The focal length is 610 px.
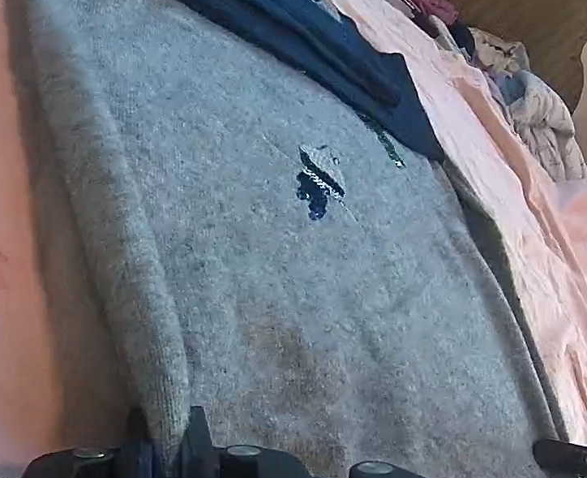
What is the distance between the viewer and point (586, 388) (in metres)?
0.513

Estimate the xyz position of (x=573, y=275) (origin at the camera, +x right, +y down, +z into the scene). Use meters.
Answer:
(0.372, 0.041, 0.742)

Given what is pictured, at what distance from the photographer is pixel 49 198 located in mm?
168

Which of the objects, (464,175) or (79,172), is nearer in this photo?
(79,172)

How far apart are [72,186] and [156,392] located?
0.230 feet

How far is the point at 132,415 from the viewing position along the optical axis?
14.3 cm

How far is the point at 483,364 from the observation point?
0.339 m

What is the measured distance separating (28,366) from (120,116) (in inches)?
4.40

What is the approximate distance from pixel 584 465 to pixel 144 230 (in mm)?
293

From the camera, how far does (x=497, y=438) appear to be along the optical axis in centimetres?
30.0

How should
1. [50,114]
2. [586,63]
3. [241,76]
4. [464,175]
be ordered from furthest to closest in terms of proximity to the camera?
[586,63] → [464,175] → [241,76] → [50,114]

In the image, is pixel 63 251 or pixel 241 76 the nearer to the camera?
pixel 63 251

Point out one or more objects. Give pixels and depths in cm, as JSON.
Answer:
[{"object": "grey knitted sweater", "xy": [253, 240], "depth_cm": 23.1}]

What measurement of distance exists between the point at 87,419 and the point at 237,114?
183 millimetres

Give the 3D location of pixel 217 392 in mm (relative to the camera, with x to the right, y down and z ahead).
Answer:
(-21, 44, 169)

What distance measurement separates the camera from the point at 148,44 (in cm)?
26.3

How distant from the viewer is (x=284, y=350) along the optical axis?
0.206m

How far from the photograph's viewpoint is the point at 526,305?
48.9cm
